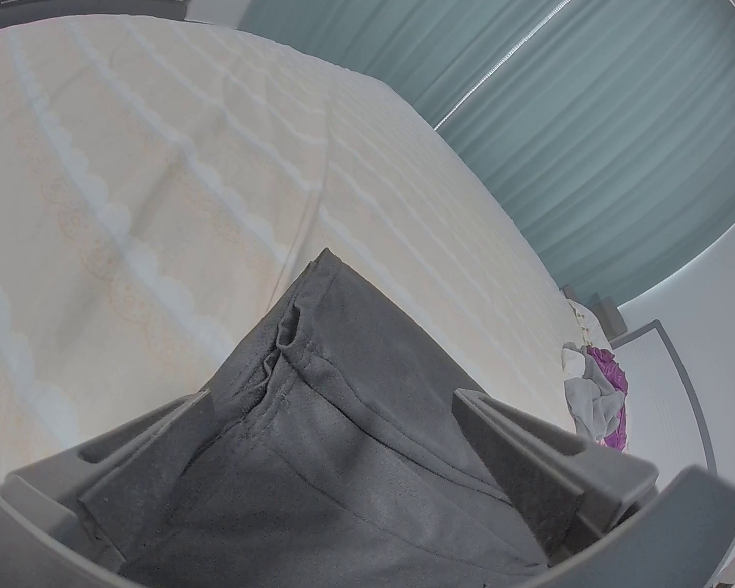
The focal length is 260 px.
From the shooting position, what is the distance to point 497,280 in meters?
0.473

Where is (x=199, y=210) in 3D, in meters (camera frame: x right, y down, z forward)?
(-0.105, -0.052, 0.139)

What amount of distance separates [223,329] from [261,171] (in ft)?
0.459

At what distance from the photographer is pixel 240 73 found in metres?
0.250

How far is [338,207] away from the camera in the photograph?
0.781 ft

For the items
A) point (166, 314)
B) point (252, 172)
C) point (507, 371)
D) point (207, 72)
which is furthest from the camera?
point (507, 371)

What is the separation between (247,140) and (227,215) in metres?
0.100

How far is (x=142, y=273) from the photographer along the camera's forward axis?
0.103m

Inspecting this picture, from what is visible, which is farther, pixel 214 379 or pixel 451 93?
pixel 451 93

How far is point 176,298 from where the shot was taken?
11.2 cm

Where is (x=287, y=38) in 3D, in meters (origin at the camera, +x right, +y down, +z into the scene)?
(-0.489, -1.720, 1.225)

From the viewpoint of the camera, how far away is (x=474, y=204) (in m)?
0.674

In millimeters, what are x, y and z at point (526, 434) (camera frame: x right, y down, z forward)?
(45, 40, 64)

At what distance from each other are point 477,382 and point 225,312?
0.826 ft

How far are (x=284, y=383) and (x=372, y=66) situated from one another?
5.714ft

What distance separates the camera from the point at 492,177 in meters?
1.354

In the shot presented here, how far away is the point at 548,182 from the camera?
1.261 meters

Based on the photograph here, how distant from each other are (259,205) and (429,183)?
39.3 centimetres

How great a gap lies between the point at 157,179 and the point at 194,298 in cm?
8.6

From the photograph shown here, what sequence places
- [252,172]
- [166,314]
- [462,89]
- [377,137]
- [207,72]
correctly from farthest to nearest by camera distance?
[462,89], [377,137], [207,72], [252,172], [166,314]

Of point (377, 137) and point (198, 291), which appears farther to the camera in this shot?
point (377, 137)

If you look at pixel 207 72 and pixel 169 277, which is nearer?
pixel 169 277

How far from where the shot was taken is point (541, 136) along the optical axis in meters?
1.135
